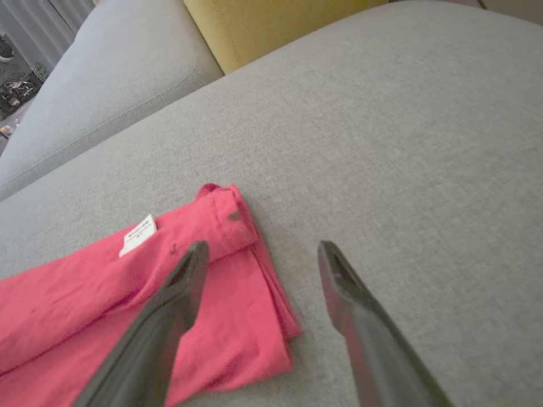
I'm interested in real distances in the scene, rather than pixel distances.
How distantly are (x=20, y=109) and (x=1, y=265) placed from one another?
10.341ft

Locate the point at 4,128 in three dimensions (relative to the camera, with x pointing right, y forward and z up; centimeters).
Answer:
(-205.4, 205.2, 58.4)

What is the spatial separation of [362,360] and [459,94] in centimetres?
22.0

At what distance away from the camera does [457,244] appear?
0.15 metres

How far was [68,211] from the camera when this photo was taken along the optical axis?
0.893 feet

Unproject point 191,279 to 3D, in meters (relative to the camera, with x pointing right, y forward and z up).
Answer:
(-0.026, 0.089, -0.025)

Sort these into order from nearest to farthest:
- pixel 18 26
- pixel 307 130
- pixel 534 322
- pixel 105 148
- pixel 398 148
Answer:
pixel 534 322
pixel 398 148
pixel 307 130
pixel 105 148
pixel 18 26

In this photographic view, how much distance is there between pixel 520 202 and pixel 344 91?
0.518 feet

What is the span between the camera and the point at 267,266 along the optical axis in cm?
16.4

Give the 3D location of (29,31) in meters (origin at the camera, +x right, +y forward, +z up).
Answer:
(-2.414, 2.715, 1.731)

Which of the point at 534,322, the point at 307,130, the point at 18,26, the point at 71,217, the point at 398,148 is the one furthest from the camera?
the point at 18,26

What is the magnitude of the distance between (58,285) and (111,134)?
1.415 feet

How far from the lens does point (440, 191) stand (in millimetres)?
167

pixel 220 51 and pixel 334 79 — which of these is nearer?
pixel 334 79

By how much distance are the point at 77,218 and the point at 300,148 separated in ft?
0.72

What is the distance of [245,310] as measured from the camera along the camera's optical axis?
15.0 cm

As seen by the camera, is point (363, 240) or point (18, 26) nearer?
point (363, 240)

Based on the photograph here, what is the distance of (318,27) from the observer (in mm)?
488

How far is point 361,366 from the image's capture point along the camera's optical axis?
0.07m

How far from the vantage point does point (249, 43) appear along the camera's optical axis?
48.1 centimetres

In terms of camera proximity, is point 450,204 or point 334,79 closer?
point 450,204

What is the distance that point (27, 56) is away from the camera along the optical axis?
2.77m

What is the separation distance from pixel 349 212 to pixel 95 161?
313 mm
